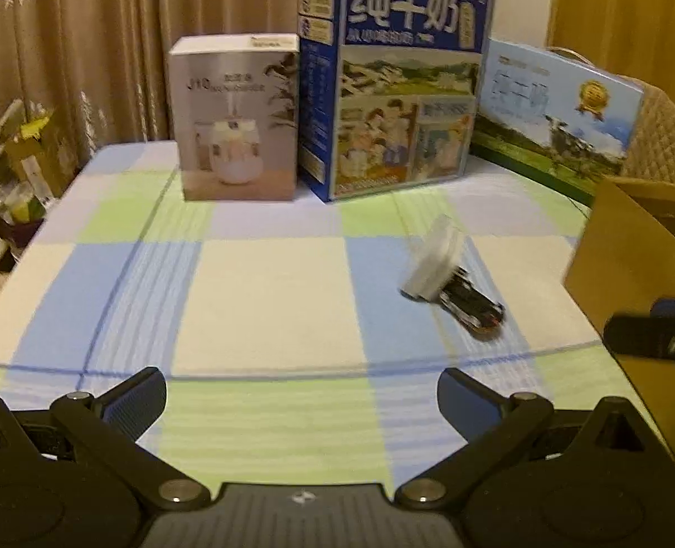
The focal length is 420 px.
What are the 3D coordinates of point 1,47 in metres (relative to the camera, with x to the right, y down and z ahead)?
(-1.225, -0.852, 0.986)

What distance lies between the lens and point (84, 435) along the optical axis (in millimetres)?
69

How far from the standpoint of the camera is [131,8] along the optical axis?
3.468 feet

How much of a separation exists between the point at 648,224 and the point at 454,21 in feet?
1.030

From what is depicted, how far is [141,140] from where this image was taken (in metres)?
1.377

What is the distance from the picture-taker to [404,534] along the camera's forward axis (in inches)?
2.02

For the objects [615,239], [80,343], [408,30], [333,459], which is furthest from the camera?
[408,30]

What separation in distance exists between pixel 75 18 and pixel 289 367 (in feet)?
4.863

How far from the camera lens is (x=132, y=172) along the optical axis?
52.8 cm

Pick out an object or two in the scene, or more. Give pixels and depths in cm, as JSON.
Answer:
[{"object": "checked bench", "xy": [268, 280], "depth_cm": 37.8}]

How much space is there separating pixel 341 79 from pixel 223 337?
283 millimetres

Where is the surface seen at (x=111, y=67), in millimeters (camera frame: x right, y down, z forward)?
(-794, -747, 1196)

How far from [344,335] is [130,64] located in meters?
1.363

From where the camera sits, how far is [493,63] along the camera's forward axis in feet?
1.840

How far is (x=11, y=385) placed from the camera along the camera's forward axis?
0.812 feet

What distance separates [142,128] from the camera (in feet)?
4.416

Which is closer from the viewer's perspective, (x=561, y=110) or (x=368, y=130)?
(x=368, y=130)

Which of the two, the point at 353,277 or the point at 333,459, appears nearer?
the point at 333,459
